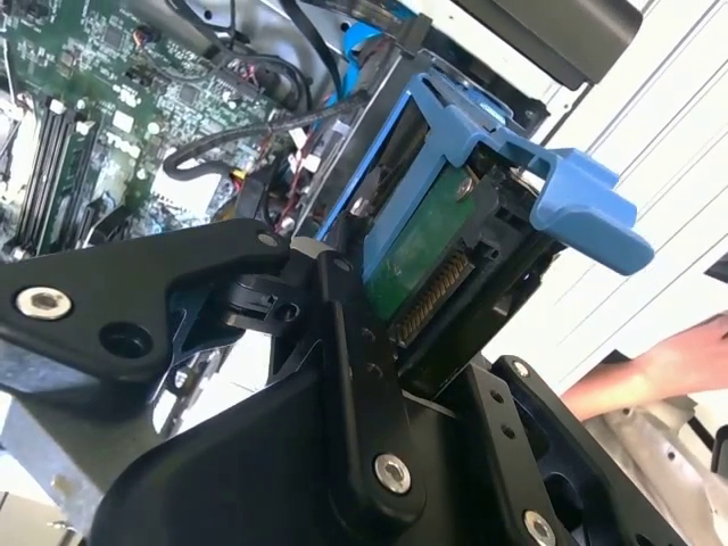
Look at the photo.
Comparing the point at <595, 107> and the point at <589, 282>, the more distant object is the point at <589, 282>.
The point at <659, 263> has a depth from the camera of 0.40 m.
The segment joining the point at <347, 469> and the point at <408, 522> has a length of 0.01 m.
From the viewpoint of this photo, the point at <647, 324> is 0.56 m away.
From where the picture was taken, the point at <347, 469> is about 0.06 m away.
